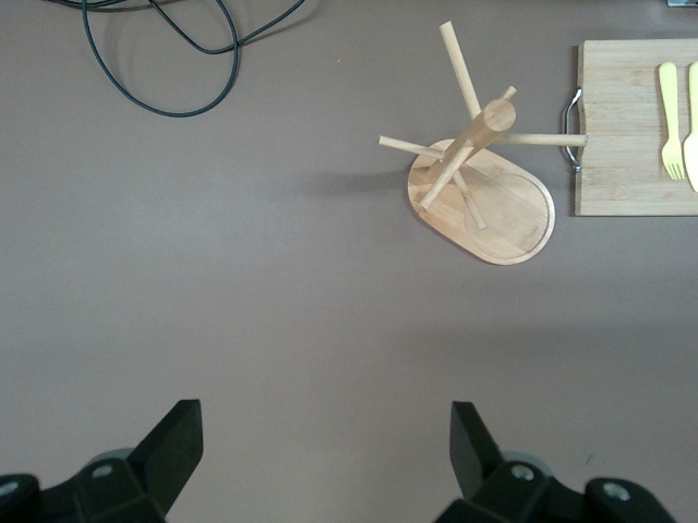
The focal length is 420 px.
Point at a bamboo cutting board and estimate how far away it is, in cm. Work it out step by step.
Pixel: (624, 180)
Edges: (636, 40), (636, 215)
Apparent size = 215 − 40 = 175 px
Actual size ≈ 23.7 cm
Distance from the camera = focal length × actual size / apparent size = 420 × 23.7 / 175 = 56.9 cm
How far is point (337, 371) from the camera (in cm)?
62.1
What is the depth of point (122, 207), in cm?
61.6
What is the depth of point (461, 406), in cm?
15.0
